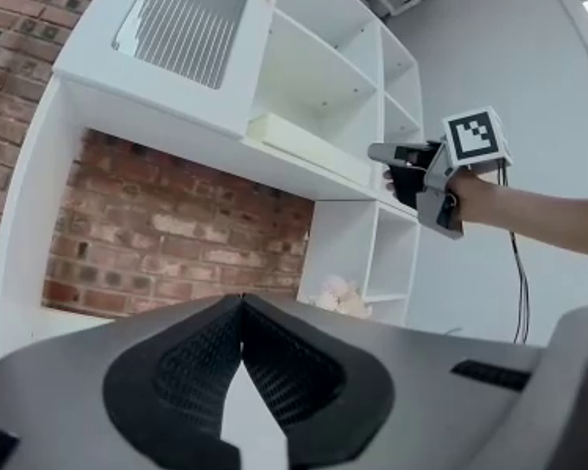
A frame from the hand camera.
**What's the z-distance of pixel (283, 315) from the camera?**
4 inches

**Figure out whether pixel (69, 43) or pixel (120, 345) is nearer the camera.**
pixel (120, 345)

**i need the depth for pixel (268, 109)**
25 inches

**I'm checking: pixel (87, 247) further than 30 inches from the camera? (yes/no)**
no

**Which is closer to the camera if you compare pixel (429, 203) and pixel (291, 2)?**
pixel (429, 203)

